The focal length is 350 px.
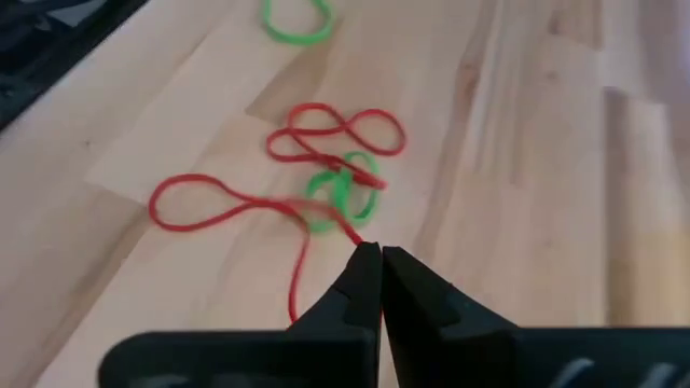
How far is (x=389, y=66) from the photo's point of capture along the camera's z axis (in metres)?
0.233

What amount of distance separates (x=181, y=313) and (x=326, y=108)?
131 millimetres

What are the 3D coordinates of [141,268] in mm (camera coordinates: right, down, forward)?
(-92, 33, 153)

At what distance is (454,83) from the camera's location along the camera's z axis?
0.762ft

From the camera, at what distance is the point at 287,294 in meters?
0.155

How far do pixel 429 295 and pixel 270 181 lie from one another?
5.04 inches

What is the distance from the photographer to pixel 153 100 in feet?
0.643

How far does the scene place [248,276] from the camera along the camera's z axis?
157 mm

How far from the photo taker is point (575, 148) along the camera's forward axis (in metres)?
0.218

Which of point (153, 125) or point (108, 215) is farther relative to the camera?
point (153, 125)

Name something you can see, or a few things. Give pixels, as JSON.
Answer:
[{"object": "twisted red band", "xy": [344, 126]}, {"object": "small green band", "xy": [340, 194]}]

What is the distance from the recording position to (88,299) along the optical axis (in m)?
0.144

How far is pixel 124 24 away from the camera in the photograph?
0.724 ft

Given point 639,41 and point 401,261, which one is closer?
point 401,261

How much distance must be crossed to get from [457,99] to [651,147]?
0.132 m

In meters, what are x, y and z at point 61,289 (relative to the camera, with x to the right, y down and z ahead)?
(-0.121, 0.040, 0.145)

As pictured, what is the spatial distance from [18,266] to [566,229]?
26.2 cm

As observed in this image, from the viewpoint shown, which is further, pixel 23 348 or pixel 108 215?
pixel 108 215
